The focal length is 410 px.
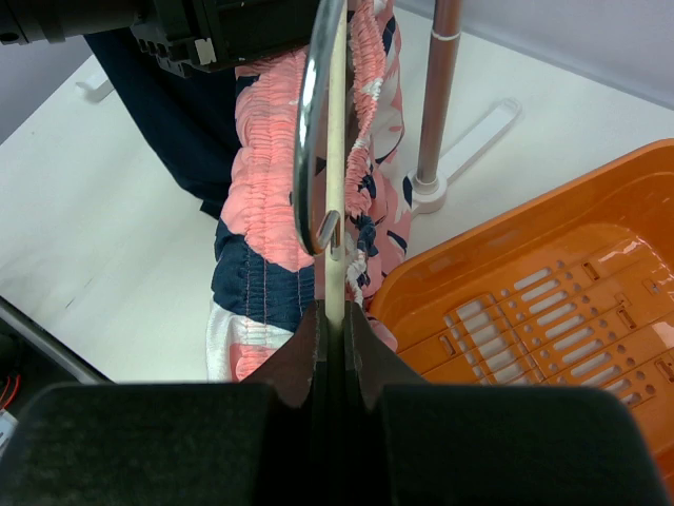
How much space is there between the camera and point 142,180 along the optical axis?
0.593 m

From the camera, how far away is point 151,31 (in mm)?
176

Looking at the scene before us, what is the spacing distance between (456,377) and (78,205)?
56.2 cm

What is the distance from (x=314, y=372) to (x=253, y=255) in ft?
0.362

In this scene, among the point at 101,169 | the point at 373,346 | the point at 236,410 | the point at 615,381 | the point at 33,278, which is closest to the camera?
the point at 236,410

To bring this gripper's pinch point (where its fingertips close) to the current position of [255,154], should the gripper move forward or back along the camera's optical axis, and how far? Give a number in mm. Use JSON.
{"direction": "forward", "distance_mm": 60}

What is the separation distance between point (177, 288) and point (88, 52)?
19.07 inches

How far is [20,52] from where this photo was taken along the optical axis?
627 mm

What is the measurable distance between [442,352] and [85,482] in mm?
463

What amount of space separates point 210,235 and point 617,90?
2.031ft

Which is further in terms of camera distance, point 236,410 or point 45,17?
point 45,17

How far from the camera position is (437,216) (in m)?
0.540

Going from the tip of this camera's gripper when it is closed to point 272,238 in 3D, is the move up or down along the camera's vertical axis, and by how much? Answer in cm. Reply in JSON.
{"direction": "up", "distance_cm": 2.8}

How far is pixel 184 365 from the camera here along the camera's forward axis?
49.6 cm

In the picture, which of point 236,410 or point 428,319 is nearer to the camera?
point 236,410

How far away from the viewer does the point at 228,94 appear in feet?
1.384

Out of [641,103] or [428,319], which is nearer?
[428,319]

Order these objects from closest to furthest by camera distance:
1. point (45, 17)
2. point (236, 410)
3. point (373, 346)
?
point (236, 410), point (373, 346), point (45, 17)

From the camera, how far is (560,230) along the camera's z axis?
1.540 ft

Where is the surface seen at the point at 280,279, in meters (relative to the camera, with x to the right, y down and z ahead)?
(-0.027, 0.010, 0.184)

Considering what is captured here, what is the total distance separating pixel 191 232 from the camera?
559 millimetres

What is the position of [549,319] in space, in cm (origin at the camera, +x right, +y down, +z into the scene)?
(23.9, 7.2, 47.0)

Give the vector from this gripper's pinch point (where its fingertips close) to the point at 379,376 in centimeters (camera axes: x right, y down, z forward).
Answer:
(0.9, 0.4, -6.8)

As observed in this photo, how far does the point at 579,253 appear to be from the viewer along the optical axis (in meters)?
0.491

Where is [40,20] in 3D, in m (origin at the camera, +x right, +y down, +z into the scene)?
(-0.110, -0.087, 0.150)

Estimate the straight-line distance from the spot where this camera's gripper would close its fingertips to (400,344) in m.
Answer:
0.335

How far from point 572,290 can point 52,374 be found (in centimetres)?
63.2
